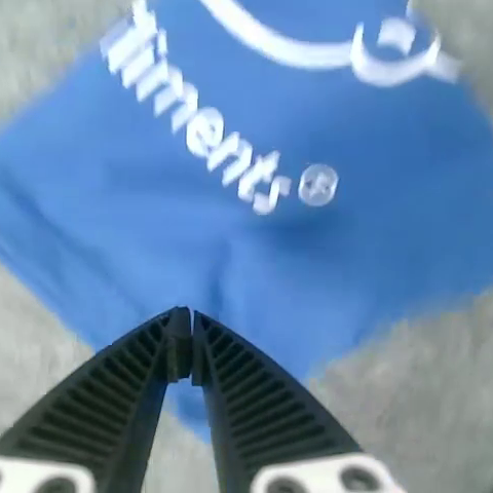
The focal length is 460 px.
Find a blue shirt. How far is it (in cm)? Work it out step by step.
Location: (220, 205)
Edge pixels: (41, 298), (456, 61)
Size in the image = √((456 - 41)² + (298 - 61)²) = 478 px
Physical size ≈ 18.1 cm
Depth = focal length × physical size / size in the image = 460 × 18.1 / 478 = 17.4 cm
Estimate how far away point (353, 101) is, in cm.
16.4
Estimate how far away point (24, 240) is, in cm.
18.5
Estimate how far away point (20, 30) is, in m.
0.161
